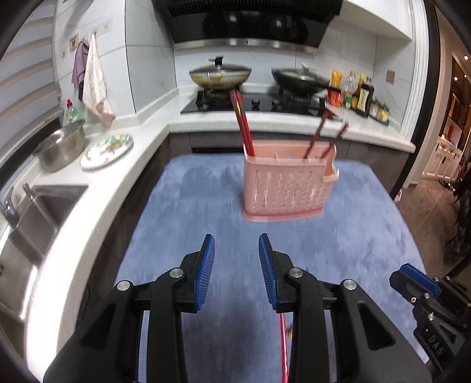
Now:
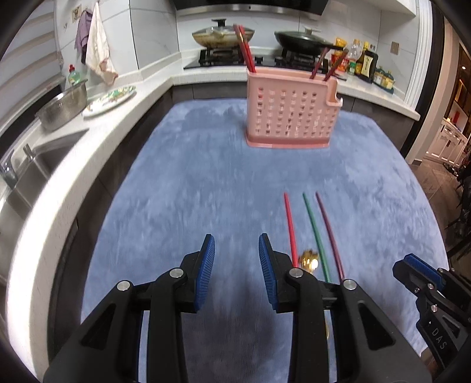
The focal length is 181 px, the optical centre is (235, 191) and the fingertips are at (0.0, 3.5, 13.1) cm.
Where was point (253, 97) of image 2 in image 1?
[250, 179]
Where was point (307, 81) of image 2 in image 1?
[303, 164]
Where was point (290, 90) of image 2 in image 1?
[287, 171]
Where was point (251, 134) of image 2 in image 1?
[248, 210]
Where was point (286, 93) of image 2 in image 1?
[282, 174]
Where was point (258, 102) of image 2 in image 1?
[255, 183]
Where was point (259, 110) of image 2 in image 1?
[255, 189]
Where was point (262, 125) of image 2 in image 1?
[259, 202]
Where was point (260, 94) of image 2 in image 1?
[257, 176]
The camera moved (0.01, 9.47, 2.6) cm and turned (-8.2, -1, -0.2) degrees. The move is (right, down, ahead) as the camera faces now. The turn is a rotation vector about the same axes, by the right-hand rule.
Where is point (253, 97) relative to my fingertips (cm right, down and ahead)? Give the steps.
In image 1: (250, 179)
Lens distortion: too large to triangulate
Depth by eye ≈ 27.6 cm
Right of the camera ≈ 2.9 cm
Down from the camera ≈ -15.8 cm
From the fingertips = (right, down, depth) − fingertips = (2.9, -15.8, 27.6) − (0.0, 3.5, 13.1) = (2.9, -19.3, 14.5) cm
Between the fingers? no
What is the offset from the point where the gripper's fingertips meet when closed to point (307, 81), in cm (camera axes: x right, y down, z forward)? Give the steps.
In image 1: (303, 164)
Lens distortion: too large to triangulate
Depth by eye ≈ 23.9 cm
Right of the camera ≈ 11.6 cm
Down from the camera ≈ -17.8 cm
From the fingertips = (right, down, depth) − fingertips = (11.6, -17.8, 23.9) − (0.0, 3.5, 13.1) = (11.6, -21.3, 10.8) cm
Between the fingers? no
